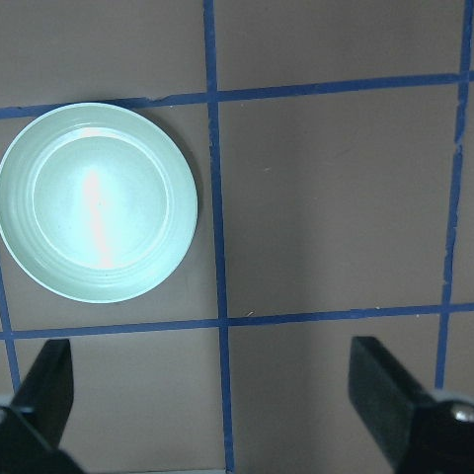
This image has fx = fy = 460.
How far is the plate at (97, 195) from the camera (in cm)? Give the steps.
True size ≈ 19.6 cm
Edges: (3, 157), (187, 248)
Apparent size = √((187 - 3)² + (248 - 157)²) = 205 px
Distance from the camera = focal length × true size / apparent size = 460 × 19.6 / 205 = 44.0 cm
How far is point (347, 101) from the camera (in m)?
0.44
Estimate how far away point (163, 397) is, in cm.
52.9
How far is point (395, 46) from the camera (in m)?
0.43
